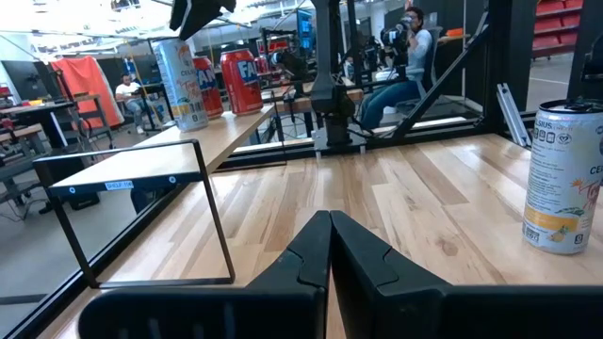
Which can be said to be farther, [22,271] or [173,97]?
[22,271]

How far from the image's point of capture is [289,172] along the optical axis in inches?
27.24

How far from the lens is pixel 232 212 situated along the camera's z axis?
553 millimetres

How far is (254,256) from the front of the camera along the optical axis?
415mm

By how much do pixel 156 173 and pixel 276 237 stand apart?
0.194m

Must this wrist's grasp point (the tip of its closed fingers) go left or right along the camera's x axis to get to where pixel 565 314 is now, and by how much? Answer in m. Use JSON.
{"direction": "right", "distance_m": 0.021}

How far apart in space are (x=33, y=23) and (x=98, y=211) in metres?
2.695

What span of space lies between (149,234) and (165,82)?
262 mm

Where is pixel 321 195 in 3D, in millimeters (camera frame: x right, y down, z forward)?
(33, 42, 557)

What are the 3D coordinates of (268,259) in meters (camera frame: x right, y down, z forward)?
(-0.046, 0.116, 0.405)

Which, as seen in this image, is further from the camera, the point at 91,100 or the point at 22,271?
the point at 91,100

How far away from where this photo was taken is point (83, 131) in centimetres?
372.8

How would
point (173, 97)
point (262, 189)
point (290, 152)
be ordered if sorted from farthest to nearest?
point (290, 152)
point (262, 189)
point (173, 97)

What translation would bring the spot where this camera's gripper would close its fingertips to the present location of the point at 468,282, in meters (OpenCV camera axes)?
(0.160, 0.095, 0.201)

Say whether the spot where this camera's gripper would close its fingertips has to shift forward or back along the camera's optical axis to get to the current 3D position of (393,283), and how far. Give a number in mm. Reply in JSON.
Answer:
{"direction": "back", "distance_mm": 52}

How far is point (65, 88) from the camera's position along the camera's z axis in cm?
353.6

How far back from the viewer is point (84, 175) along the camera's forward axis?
1.215 feet

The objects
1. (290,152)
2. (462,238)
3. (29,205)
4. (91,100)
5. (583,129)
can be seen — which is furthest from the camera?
(91,100)

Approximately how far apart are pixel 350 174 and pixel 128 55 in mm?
4460

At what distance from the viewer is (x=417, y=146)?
28.17 inches

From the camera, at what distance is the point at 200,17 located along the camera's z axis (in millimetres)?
480

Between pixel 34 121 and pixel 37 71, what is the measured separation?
62.4 centimetres

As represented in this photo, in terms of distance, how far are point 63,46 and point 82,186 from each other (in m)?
4.802

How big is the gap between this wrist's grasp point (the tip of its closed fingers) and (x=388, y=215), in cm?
37.0

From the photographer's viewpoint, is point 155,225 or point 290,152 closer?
point 155,225

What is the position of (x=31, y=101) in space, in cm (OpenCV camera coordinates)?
(-317.4, -82.8, 352.1)

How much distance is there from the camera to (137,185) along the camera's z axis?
1.095 feet
